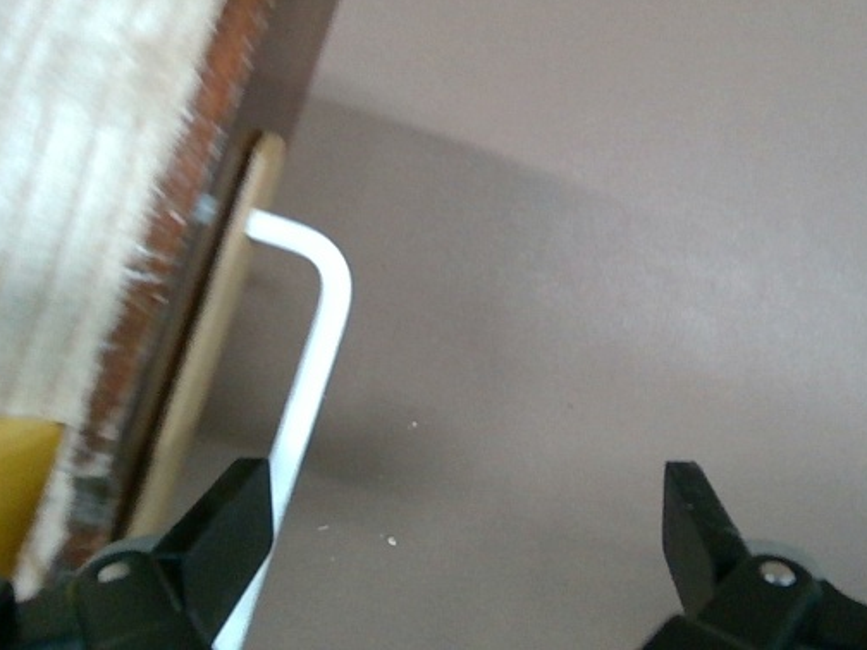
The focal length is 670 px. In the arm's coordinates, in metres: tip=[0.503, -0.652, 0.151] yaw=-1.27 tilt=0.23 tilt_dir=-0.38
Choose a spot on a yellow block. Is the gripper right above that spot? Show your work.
Yellow block: pixel (0, 453)
Where the gripper would land: (442, 403)
Gap right in the picture: about -0.120 m
Gap up in the picture: about 0.011 m (as if seen from straight overhead; perspective puts the point's pixel below the landing spot)
Picture right, in the arm's axes = (cos(yaw), sin(yaw)) = (cos(-1.27), sin(-1.27)) = (0.296, -0.955)
Picture up, in the arm's axes = (-sin(yaw), cos(yaw)) = (0.955, 0.296)
Move = gap right * picture right + gap up * picture up = -0.120 * (0.296, -0.955) + 0.011 * (0.955, 0.296) = (-0.025, 0.118) m
Goal = tip + move = (0.503, -0.652) + (-0.025, 0.118) = (0.478, -0.534) m
Length of the move = sqrt((-0.025)^2 + 0.118^2) = 0.121 m
Lined up (within 0.02 m)? 0.121 >= 0.02, so no
